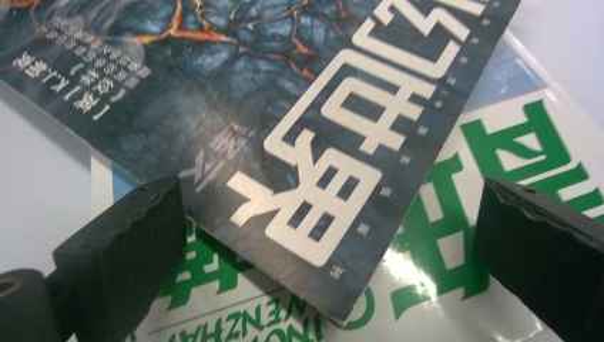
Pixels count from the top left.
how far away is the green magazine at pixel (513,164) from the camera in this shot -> 110 mm
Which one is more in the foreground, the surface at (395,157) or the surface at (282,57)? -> the surface at (395,157)
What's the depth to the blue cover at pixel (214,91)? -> 116 mm
